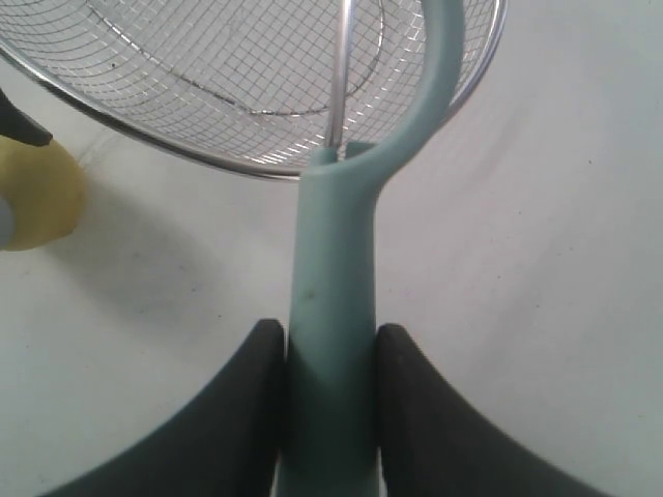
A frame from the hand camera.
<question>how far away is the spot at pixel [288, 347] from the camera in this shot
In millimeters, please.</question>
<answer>113 mm</answer>
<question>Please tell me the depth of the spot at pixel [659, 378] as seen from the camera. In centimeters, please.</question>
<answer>28.0 cm</answer>
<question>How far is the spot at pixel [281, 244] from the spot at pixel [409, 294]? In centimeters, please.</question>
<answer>7.5 cm</answer>
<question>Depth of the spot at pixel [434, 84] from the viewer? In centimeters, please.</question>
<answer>11.6 cm</answer>
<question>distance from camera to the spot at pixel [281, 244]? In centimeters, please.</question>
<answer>27.6 cm</answer>
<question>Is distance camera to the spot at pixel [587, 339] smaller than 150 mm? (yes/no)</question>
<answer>No</answer>
